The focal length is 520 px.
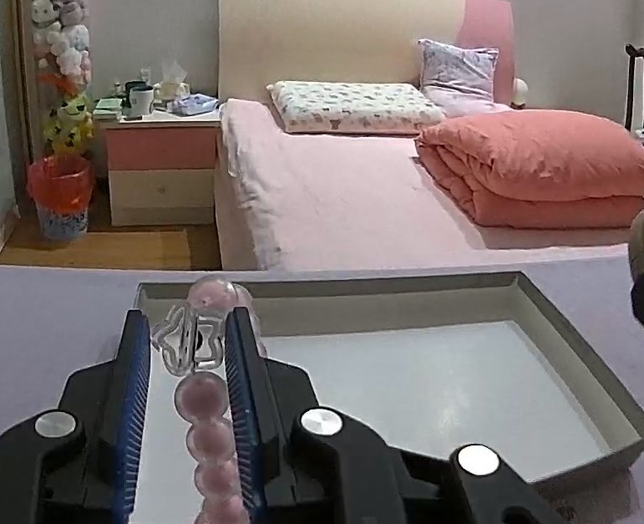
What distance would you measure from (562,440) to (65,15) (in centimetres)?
204.4

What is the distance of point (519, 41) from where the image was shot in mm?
2366

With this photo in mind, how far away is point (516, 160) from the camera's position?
49.15 inches

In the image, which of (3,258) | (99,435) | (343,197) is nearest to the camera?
(99,435)

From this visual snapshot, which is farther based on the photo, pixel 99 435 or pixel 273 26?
pixel 273 26

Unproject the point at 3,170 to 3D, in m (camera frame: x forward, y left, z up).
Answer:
(1.730, 1.244, 0.348)

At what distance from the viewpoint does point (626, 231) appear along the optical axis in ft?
4.60

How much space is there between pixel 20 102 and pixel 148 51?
603 mm

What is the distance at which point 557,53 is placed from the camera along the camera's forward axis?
2.46 meters

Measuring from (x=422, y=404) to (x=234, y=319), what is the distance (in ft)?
0.82

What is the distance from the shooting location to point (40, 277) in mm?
397

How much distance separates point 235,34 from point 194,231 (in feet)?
2.77

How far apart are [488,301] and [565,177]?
1.00m

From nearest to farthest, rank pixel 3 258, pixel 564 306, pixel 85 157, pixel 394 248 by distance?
pixel 564 306, pixel 394 248, pixel 3 258, pixel 85 157

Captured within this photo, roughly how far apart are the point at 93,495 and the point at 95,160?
7.077 ft

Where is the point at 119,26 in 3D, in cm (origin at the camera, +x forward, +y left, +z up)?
(188.1, 81.9, 99.2)

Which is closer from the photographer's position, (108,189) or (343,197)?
(343,197)

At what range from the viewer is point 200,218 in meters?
2.04

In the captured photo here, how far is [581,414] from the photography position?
1.085ft

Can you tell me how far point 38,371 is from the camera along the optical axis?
305 mm

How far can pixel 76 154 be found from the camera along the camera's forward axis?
1.87 m

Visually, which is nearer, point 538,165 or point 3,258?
point 538,165

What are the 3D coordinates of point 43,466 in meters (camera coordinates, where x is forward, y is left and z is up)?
(0.064, 0.039, -0.032)
